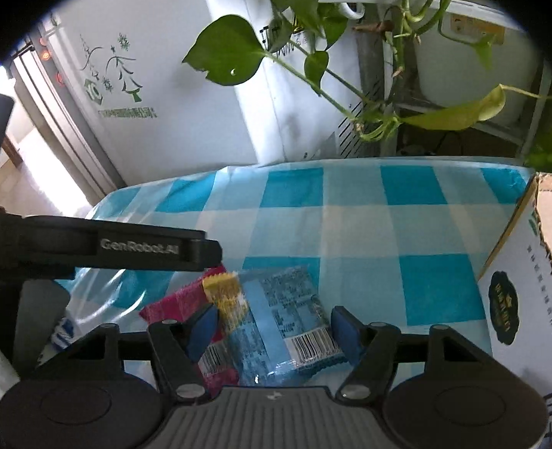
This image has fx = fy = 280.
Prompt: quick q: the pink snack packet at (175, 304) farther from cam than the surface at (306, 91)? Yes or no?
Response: No.

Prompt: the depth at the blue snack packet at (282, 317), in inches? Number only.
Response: 5.7

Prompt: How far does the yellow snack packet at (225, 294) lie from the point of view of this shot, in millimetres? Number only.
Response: 160

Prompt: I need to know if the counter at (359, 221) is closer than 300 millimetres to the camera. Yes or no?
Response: Yes.

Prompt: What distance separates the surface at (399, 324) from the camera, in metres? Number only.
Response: 0.152

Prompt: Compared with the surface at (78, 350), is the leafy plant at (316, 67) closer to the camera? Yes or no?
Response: No.

